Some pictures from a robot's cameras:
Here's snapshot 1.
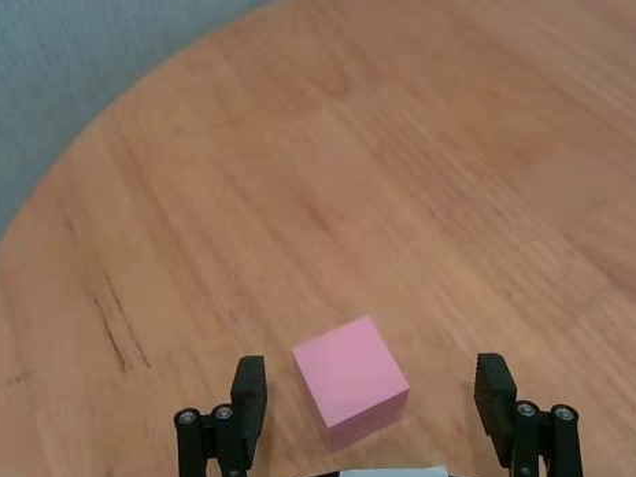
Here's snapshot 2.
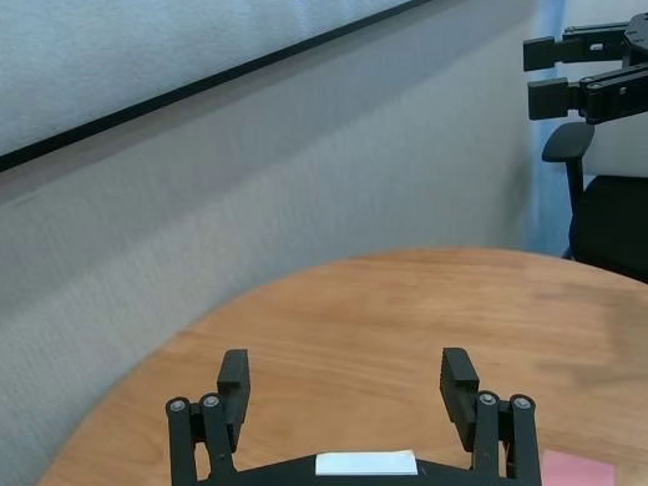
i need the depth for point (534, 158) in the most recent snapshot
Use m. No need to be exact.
1.33
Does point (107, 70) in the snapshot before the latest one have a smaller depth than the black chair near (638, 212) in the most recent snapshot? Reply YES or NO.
YES
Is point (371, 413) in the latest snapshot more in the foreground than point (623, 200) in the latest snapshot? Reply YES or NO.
YES
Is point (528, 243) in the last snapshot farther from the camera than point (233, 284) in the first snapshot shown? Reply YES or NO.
YES
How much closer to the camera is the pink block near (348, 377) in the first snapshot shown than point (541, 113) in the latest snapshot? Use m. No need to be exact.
0.07
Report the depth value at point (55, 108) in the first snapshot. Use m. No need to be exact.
0.41
